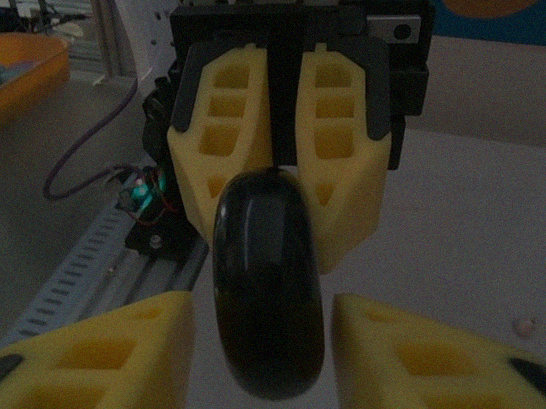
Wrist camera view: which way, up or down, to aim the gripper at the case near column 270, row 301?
Up.
